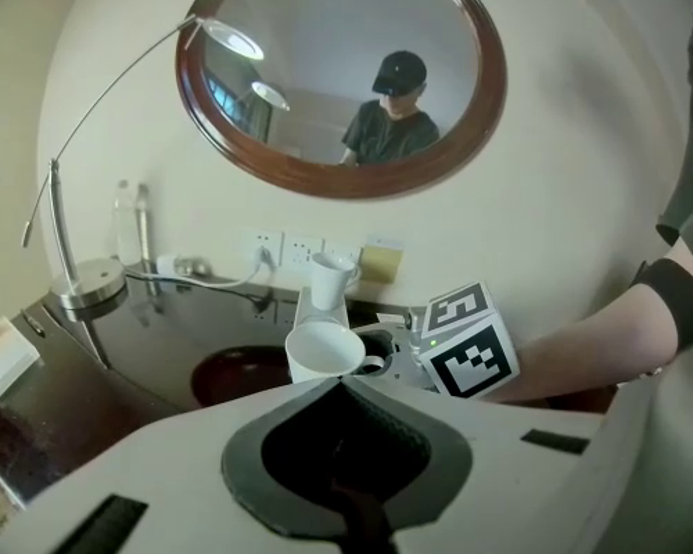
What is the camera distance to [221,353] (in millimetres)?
290

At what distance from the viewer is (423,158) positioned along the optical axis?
407 millimetres

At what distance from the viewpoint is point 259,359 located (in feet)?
1.00

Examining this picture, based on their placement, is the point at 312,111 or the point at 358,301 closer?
the point at 312,111

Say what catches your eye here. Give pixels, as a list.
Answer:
- held cup (325,351)

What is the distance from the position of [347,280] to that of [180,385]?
312mm

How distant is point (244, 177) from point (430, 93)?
46.2 centimetres

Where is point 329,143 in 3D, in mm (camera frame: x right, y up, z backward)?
(-34, 279, -387)

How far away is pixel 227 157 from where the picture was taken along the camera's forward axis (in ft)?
1.20

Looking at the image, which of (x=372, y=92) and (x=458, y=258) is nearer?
(x=372, y=92)

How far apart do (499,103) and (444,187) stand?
0.28 meters

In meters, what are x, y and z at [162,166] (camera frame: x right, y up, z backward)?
(-0.449, 0.270, -0.368)

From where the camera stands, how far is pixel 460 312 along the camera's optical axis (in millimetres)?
154

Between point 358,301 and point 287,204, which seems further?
point 358,301

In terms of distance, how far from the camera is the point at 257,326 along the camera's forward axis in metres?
0.37

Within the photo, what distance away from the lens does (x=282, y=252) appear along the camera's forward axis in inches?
19.07

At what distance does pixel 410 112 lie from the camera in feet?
1.23

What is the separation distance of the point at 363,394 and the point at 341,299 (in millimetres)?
361
